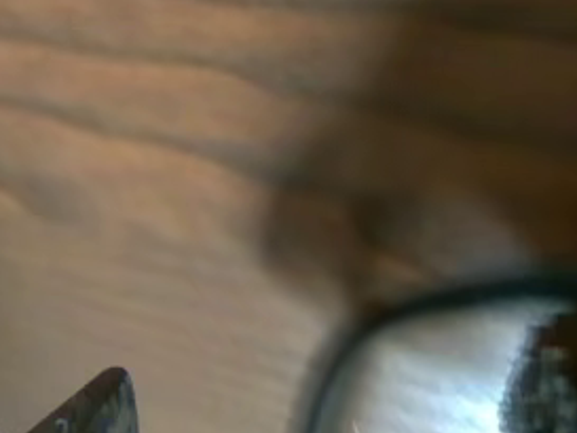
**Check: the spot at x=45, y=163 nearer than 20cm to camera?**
yes

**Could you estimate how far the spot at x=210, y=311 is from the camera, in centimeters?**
It's about 12.9cm away.

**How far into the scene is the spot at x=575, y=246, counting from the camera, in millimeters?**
It's roughly 88mm from the lens.

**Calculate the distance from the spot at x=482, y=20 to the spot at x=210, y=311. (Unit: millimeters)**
~72mm

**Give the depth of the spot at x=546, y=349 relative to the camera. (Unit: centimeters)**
About 9.4cm.

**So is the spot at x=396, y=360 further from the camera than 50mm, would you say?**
yes

